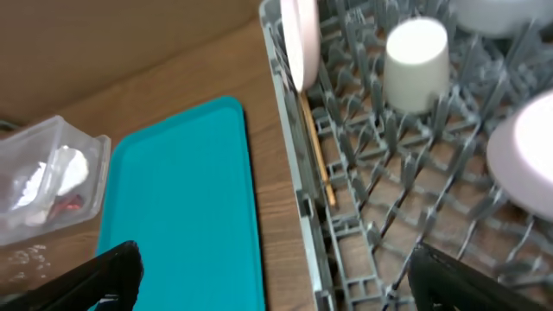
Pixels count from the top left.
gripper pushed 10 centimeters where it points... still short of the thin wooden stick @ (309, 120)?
yes
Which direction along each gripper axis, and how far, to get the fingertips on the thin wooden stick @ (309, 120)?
4.8 centimeters to the right, 5.0 centimeters down, 31.0 centimeters forward
